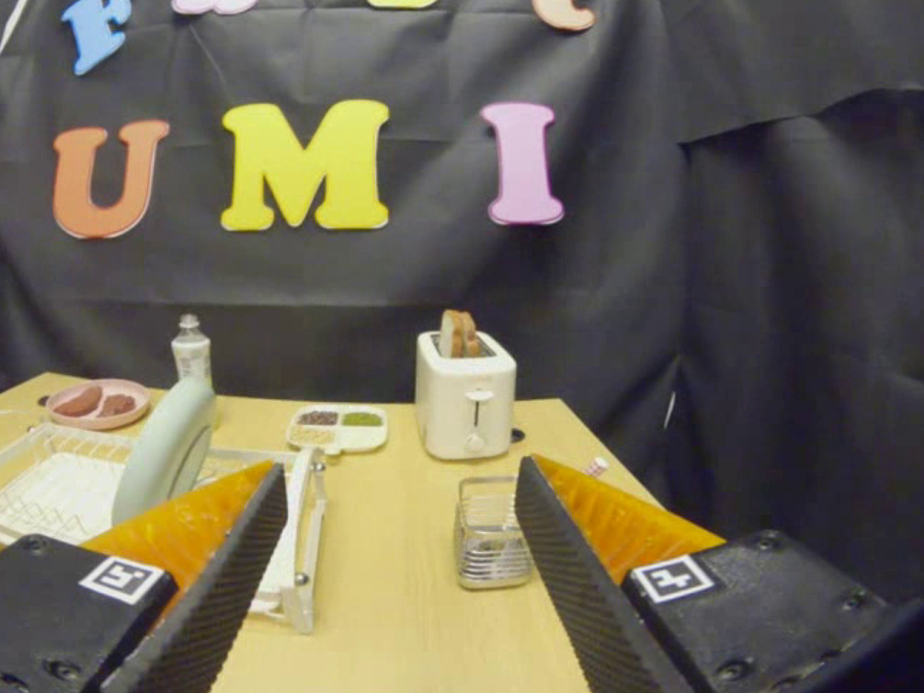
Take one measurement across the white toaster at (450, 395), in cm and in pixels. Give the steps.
Physical size ≈ 13.2 cm
Endpoints: (416, 394), (513, 397)
Size in the image = √((513 − 416)² + (397 − 394)²) = 97 px
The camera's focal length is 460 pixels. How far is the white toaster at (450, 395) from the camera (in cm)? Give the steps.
Depth = focal length × physical size ÷ size in the image = 460 × 13.2 ÷ 97 = 62.6 cm
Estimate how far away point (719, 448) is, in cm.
75.6
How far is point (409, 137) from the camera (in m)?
0.89
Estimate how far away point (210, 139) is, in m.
0.84
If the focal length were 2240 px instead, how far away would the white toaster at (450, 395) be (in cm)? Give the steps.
Depth = focal length × physical size ÷ size in the image = 2240 × 13.2 ÷ 97 = 304.8 cm
